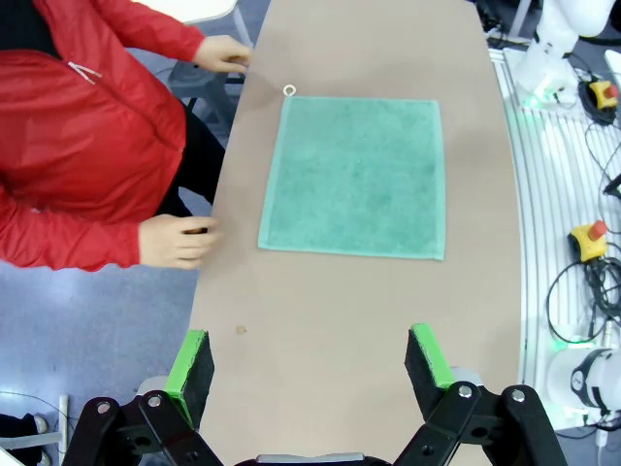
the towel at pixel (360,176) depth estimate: 25.9 in.
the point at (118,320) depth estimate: 62.6 in.
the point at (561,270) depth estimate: 26.6 in.
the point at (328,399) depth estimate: 21.4 in.
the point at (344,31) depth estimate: 31.0 in.
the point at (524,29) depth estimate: 69.8 in.
